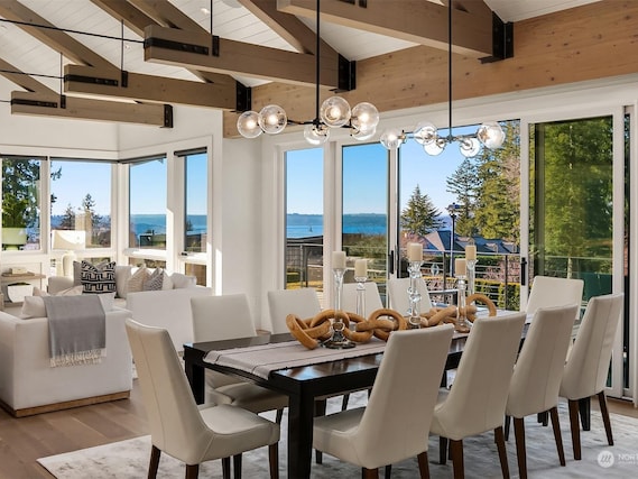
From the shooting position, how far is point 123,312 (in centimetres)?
506

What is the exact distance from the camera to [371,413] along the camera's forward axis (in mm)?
2755

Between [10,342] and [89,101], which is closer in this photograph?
[10,342]

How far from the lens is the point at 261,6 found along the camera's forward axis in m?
5.36

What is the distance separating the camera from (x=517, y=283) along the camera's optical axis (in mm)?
6840

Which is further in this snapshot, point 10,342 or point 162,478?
point 10,342

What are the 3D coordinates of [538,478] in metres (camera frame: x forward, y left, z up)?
(3.52, -1.13, -1.22)

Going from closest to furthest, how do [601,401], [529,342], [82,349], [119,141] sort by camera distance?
[529,342]
[601,401]
[82,349]
[119,141]

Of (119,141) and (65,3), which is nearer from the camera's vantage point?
(65,3)

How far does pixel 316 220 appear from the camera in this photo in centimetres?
769

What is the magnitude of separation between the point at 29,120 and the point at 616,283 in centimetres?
802

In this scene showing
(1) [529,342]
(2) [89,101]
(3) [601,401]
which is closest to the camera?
(1) [529,342]

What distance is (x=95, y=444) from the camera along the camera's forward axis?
162 inches

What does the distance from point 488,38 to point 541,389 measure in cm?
280

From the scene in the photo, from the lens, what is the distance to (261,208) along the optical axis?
27.2ft

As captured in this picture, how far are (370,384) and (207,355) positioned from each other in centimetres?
83

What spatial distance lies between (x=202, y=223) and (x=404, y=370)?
6199mm

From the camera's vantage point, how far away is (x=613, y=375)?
4.99 meters

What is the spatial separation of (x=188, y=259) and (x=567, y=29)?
5.46m

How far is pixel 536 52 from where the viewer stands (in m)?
5.02

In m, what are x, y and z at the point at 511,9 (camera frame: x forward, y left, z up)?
(5.07, -1.42, 1.70)

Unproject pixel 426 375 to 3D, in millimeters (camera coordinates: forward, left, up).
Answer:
(2846, -446, -562)

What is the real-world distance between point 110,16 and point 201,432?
5760 millimetres
